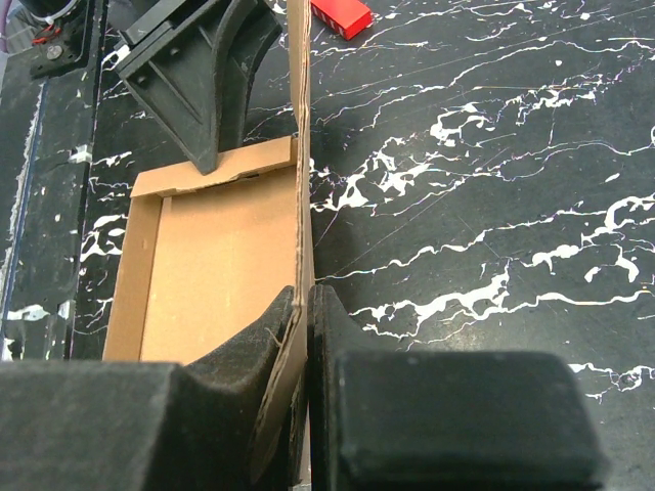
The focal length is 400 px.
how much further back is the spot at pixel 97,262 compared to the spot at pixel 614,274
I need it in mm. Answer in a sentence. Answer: The extra depth of the spot at pixel 97,262 over the spot at pixel 614,274 is 96 millimeters.
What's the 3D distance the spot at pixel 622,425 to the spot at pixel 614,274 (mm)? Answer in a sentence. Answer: In the real scene, the spot at pixel 622,425 and the spot at pixel 614,274 are separated by 85 millimeters, point to point.
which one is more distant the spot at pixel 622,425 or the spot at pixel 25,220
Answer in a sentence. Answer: Of the spot at pixel 622,425 and the spot at pixel 25,220, the more remote from the camera is the spot at pixel 25,220.
